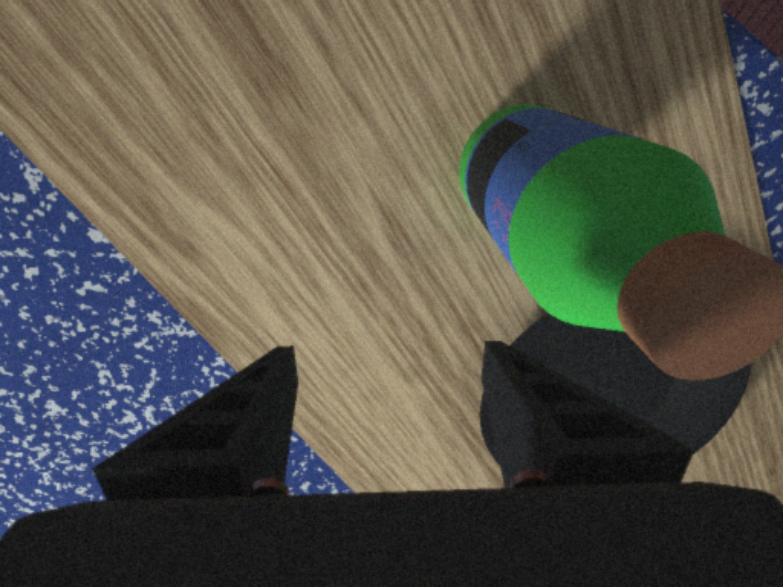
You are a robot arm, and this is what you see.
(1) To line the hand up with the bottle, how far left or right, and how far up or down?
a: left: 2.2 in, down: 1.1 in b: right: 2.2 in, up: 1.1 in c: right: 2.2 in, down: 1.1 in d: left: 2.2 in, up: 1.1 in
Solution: b
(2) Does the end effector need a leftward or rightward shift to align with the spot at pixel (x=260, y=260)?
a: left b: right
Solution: a
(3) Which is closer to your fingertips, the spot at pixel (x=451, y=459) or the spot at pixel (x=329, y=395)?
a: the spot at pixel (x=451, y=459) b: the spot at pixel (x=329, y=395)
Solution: b
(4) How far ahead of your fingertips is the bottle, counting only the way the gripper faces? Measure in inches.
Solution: 0.4 in
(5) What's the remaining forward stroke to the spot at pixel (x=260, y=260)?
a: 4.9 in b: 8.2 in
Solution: a
